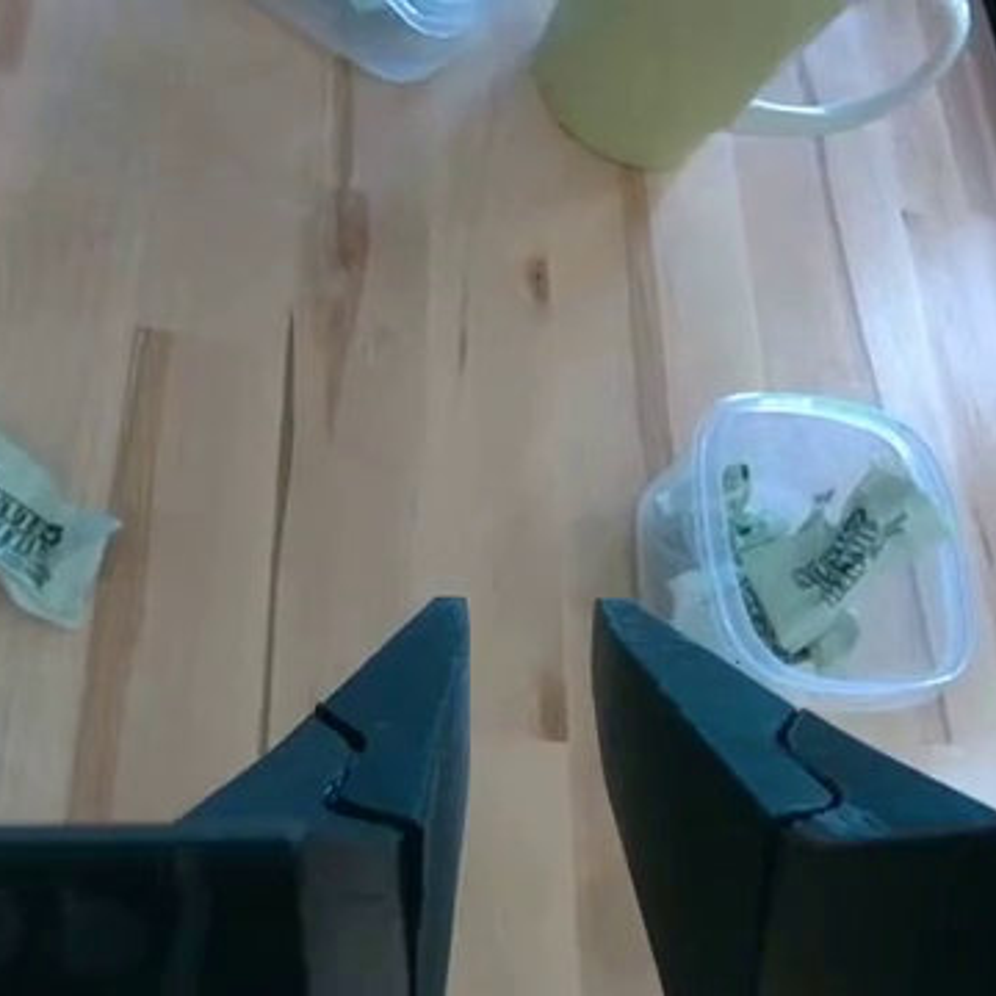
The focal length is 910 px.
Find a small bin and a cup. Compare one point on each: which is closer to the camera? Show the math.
Small bin: at (806, 441), depth ≈ 25.8 cm
Cup: at (651, 67), depth ≈ 30.1 cm
Compare the depths: 25.8 < 30.1
Answer: small bin
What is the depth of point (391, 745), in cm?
6.9
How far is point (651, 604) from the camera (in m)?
0.273
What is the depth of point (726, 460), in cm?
24.8
